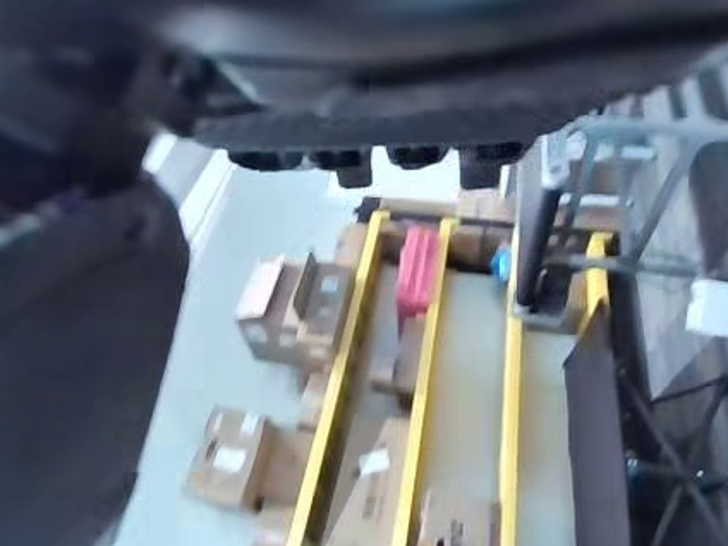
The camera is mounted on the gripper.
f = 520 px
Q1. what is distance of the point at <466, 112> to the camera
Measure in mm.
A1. About 67 millimetres.

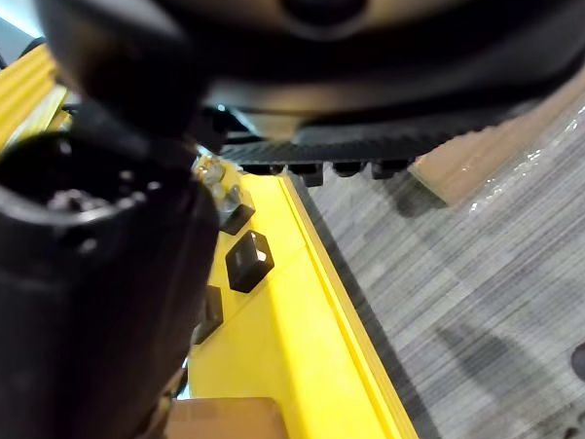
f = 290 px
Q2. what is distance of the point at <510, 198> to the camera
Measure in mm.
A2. About 594 millimetres.

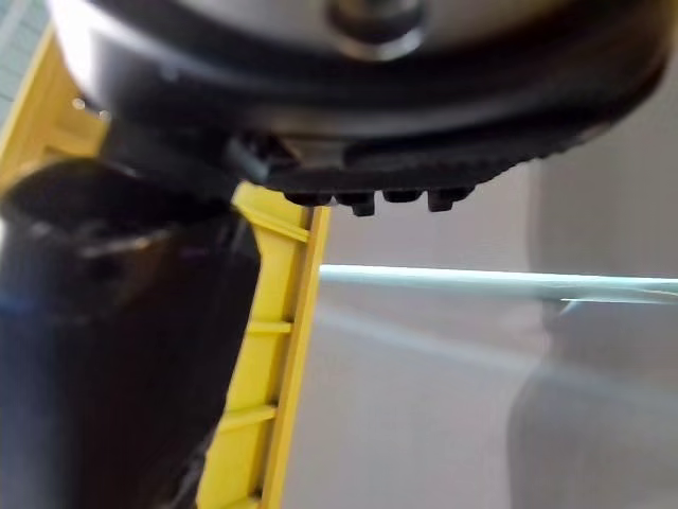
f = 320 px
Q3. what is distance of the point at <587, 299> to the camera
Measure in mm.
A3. About 709 millimetres.

